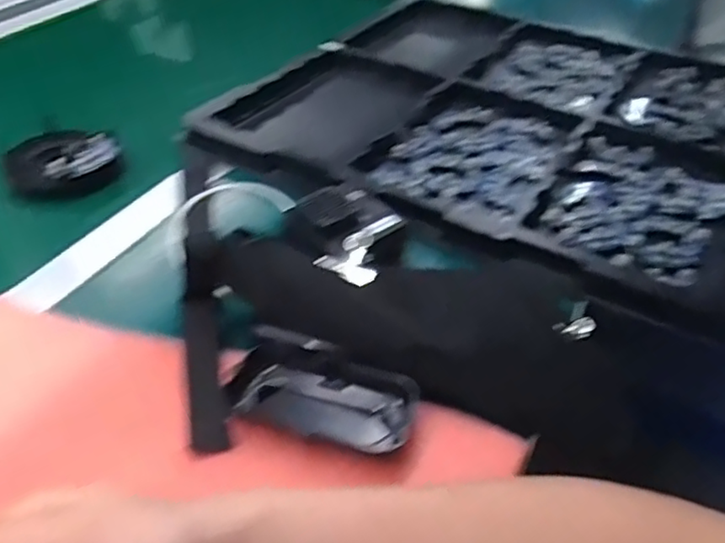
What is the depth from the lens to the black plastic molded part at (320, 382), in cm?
39.6
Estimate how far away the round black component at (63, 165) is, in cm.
59.5
